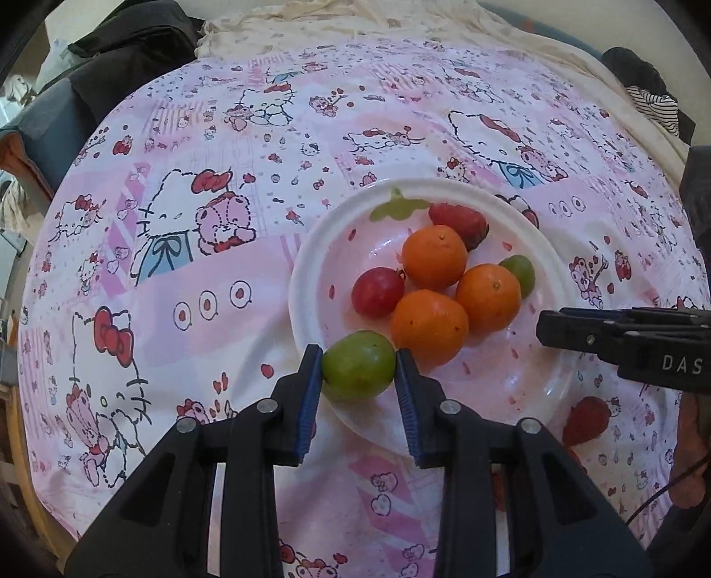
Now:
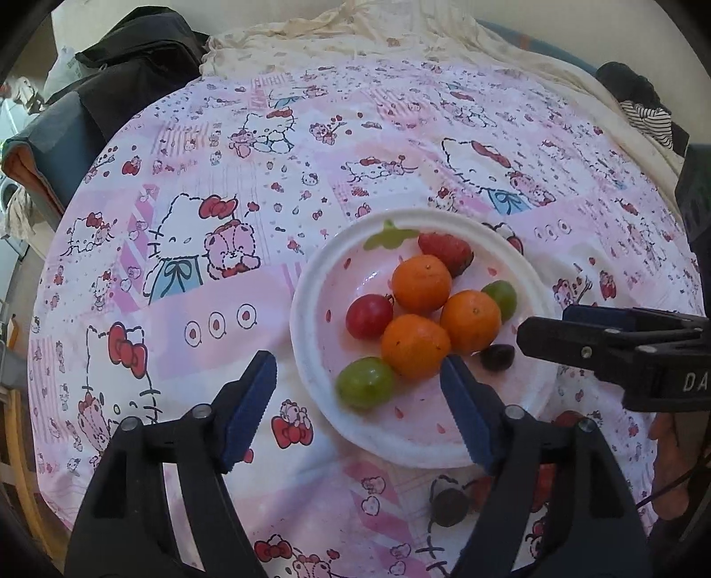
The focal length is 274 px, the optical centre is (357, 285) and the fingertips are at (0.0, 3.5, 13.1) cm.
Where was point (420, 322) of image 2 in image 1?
[434, 298]
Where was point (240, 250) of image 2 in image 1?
[234, 222]
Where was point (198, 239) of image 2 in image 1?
[190, 214]
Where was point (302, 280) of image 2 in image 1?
[302, 254]
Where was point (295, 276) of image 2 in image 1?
[294, 248]
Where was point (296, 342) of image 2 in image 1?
[295, 321]
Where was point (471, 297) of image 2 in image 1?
[489, 271]
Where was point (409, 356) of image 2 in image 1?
[423, 336]
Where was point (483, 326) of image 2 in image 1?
[504, 302]
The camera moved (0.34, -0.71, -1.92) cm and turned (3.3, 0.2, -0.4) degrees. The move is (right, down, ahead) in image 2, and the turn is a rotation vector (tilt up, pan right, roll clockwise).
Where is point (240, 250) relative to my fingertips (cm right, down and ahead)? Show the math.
In image 1: (234, 222)
Lens distortion: too large to triangulate
Depth by eye ≈ 19.7 cm
Right of the camera ≈ -9.0 cm
Down from the camera ≈ -2.7 cm
From the fingertips = (right, down, depth) - fingertips = (-9.0, -2.7, 19.7) - (0.0, 3.5, 13.1) = (-9.0, -6.2, 6.6) cm
Would the fingertips close on that exact spot? no
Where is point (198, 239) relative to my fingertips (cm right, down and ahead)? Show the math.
In image 1: (190, 214)
Lens distortion: too large to triangulate
Depth by eye ≈ 20.2 cm
Right of the camera ≈ -13.4 cm
Down from the camera ≈ -3.8 cm
From the fingertips = (right, down, depth) - fingertips = (-13.4, -3.8, 20.2) - (0.0, 3.5, 13.1) = (-13.4, -7.3, 7.1) cm
Would the fingertips close on that exact spot? no
